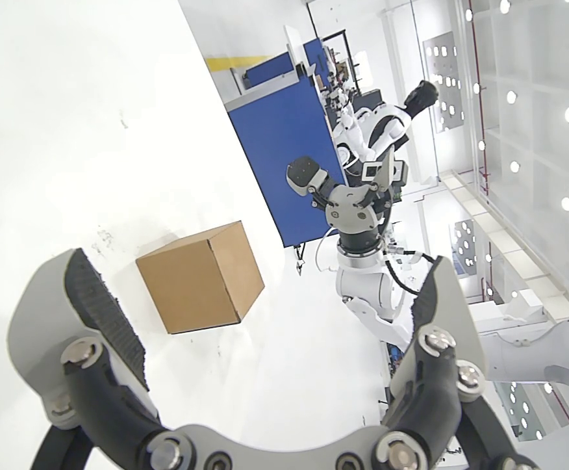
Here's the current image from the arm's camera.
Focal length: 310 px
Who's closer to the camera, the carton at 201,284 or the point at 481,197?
the carton at 201,284
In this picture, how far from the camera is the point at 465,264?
roughly 6.88 metres
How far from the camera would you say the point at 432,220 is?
roughly 6.88 metres
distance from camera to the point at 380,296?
roughly 0.45 metres
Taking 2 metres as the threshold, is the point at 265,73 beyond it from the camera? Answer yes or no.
yes
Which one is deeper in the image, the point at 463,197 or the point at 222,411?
the point at 463,197
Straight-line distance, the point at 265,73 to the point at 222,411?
roughly 3.11 metres
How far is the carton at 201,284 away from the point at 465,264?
roughly 7.82 metres
